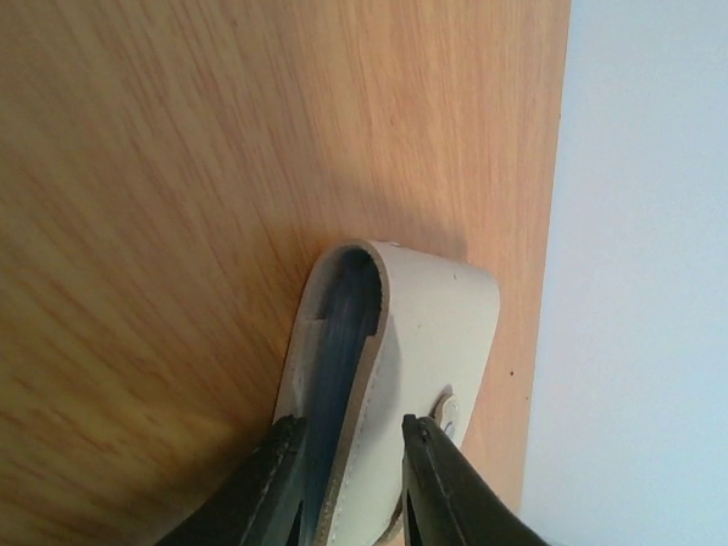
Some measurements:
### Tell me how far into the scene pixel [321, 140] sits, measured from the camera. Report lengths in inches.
Maybe 3.6 in.

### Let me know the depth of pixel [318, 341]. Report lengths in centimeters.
Close to 9.9 cm.

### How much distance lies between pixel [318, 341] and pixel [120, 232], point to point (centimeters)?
The distance is about 4.9 cm.

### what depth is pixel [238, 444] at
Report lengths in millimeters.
Maybe 89 mm.

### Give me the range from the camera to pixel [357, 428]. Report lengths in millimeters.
Looks like 96 mm.

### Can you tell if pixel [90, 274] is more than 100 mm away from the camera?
No

